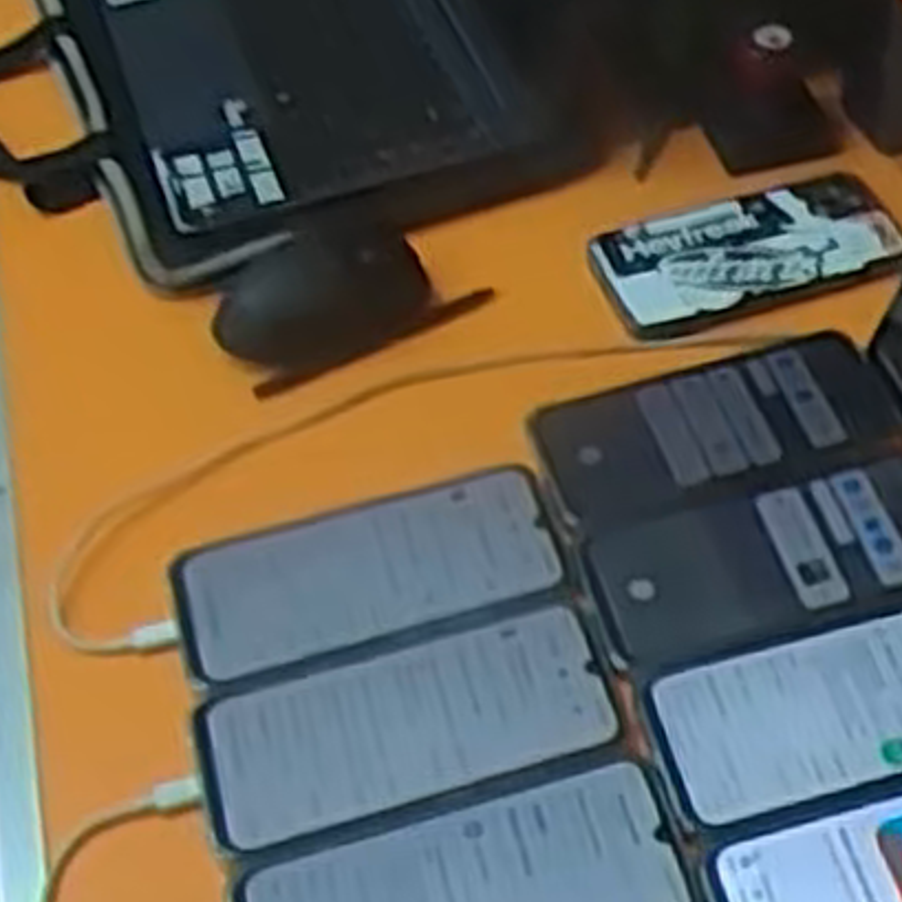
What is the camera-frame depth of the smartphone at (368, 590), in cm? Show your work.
Opposite edges: (178, 628), (547, 524)
Real size parallel to the image plane ≈ 17.2 cm
Apparent size = √((547 − 178)² + (628 − 524)²) = 383 px
Focal length ≈ 1710 px
Distance = focal length × real size / apparent size = 1710 × 17.2 / 383 = 76.8 cm
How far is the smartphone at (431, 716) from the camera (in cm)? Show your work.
Opposite edges: (205, 784), (599, 672)
Real size parallel to the image plane ≈ 17.0 cm
Apparent size = √((599 − 205)² + (784 − 672)²) = 410 px
Distance = focal length × real size / apparent size = 1710 × 17.0 / 410 = 70.9 cm
